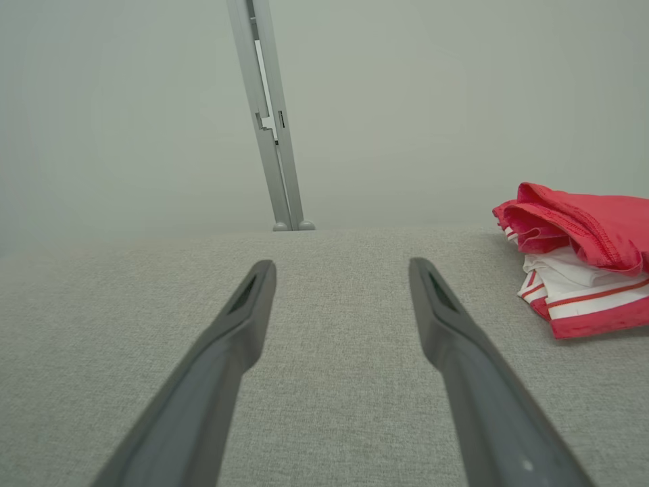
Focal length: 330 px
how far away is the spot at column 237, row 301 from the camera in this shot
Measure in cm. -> 9.2 cm
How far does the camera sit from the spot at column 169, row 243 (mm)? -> 506 mm
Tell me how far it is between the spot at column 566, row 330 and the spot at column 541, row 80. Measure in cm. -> 58.8 cm
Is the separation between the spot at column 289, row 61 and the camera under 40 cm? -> no
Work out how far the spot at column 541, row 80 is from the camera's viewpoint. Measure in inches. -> 24.5 in
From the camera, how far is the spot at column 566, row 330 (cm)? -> 23.9 cm
